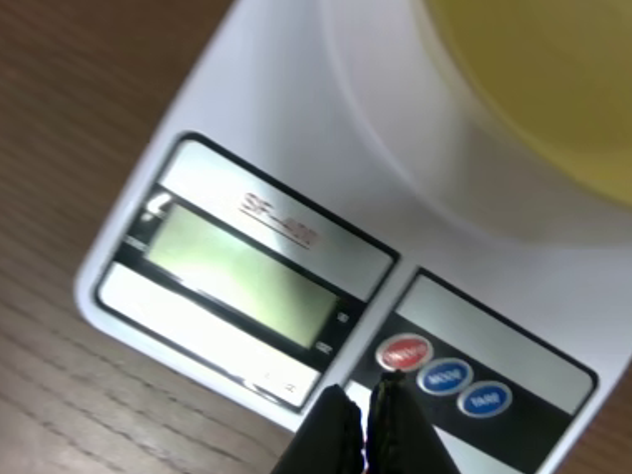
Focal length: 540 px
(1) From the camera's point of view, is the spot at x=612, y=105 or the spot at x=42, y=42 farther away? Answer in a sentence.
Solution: Between the spot at x=612, y=105 and the spot at x=42, y=42, the one that lies farther from the camera is the spot at x=42, y=42.
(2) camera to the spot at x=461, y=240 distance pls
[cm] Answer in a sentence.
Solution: From the viewpoint of this photo, the spot at x=461, y=240 is 14.9 cm away.
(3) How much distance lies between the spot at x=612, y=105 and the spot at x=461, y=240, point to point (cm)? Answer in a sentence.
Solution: From the spot at x=612, y=105 to the spot at x=461, y=240 it is 5.2 cm.
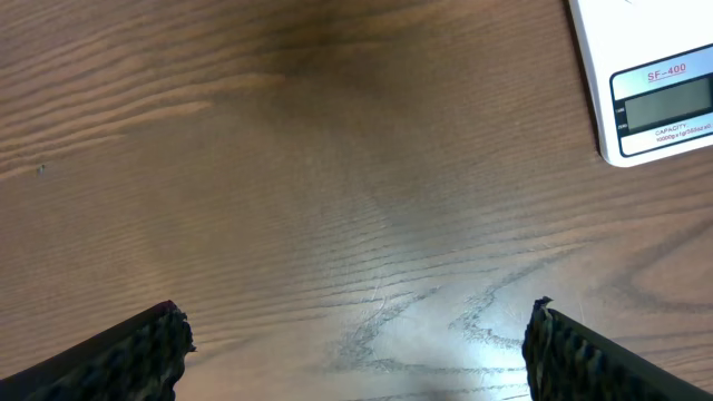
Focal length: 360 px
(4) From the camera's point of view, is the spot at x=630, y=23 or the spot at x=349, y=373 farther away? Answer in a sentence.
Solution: Between the spot at x=630, y=23 and the spot at x=349, y=373, the one that lies farther from the camera is the spot at x=349, y=373.
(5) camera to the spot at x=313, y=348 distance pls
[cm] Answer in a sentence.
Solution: From the viewpoint of this photo, the spot at x=313, y=348 is 28.2 cm away.
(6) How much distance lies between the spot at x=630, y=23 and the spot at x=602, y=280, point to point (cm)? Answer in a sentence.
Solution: From the spot at x=630, y=23 to the spot at x=602, y=280 it is 17.0 cm.
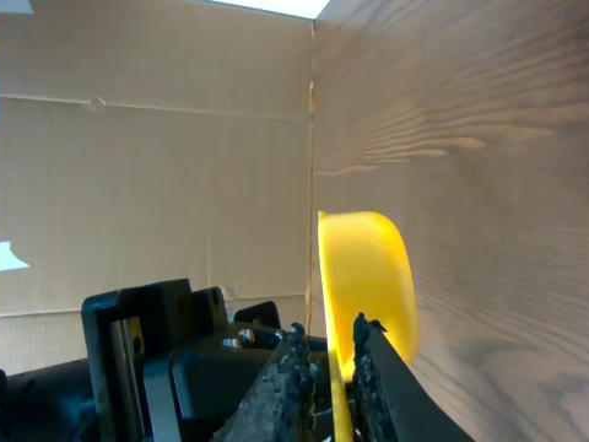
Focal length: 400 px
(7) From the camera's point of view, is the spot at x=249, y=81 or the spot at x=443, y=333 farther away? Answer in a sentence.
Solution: Between the spot at x=249, y=81 and the spot at x=443, y=333, the one that lies farther from the camera is the spot at x=249, y=81.
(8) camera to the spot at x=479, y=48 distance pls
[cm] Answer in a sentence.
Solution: From the viewpoint of this photo, the spot at x=479, y=48 is 38.9 cm away.
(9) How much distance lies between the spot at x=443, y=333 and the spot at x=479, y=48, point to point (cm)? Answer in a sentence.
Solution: From the spot at x=443, y=333 to the spot at x=479, y=48 it is 30.9 cm.
